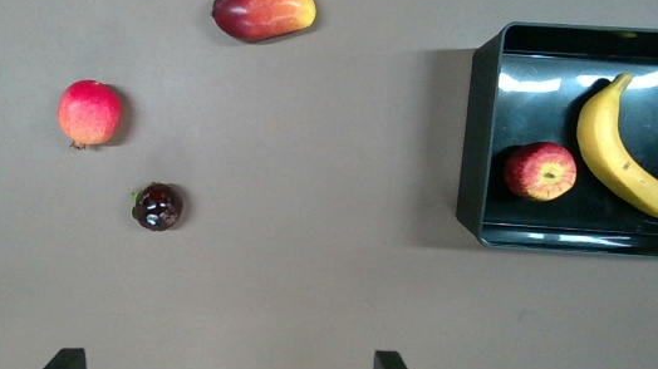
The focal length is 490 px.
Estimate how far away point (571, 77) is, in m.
0.602
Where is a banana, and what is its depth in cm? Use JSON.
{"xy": [603, 149], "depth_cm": 57.2}
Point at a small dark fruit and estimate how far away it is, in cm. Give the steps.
Location: (157, 211)
Endpoints: (134, 203), (181, 211)
Apparent size = √((181 - 134)² + (211 - 203)²) = 48 px
Physical size ≈ 5.9 cm
Depth = focal length · physical size / apparent size = 490 · 5.9 / 48 = 60.2 cm
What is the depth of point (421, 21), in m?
0.604
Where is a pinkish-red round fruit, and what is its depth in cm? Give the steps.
Location: (89, 106)
Endpoints: (89, 80), (89, 144)
Apparent size = 144 - 80 = 64 px
Physical size ≈ 7.7 cm
Depth = focal length · physical size / apparent size = 490 · 7.7 / 64 = 59.0 cm
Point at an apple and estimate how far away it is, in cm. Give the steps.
Location: (541, 168)
Endpoints: (540, 142), (540, 201)
Apparent size = 201 - 142 = 59 px
Physical size ≈ 6.8 cm
Depth = focal length · physical size / apparent size = 490 · 6.8 / 59 = 56.5 cm
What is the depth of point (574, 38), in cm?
53.7
